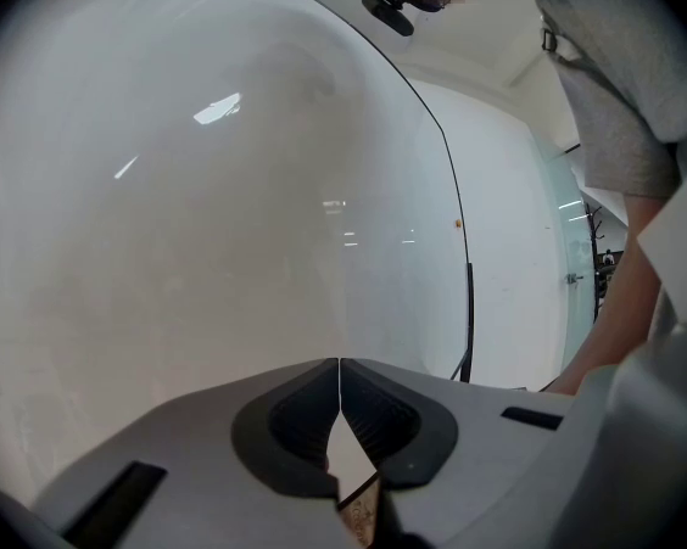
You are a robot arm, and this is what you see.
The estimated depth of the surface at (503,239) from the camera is 87.3cm.
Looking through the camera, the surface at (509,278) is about 87.1cm away.
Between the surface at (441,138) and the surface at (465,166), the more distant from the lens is the surface at (465,166).
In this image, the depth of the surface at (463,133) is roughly 88.1cm.
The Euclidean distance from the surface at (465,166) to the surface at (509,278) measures 72.1cm.
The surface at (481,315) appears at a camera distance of 87.5cm.
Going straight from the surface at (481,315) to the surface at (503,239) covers 47.6cm.
